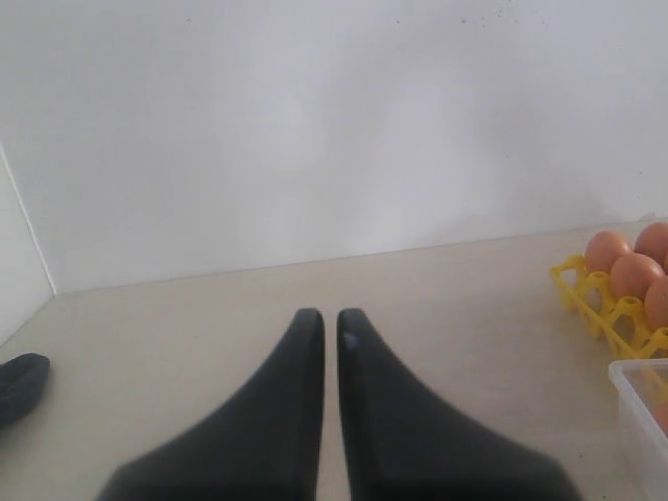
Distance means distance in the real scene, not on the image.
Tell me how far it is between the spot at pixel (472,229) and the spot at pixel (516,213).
They're about 61 mm apart.

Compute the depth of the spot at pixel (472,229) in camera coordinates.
Approximately 704 mm.

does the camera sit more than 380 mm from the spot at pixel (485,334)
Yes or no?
Yes.

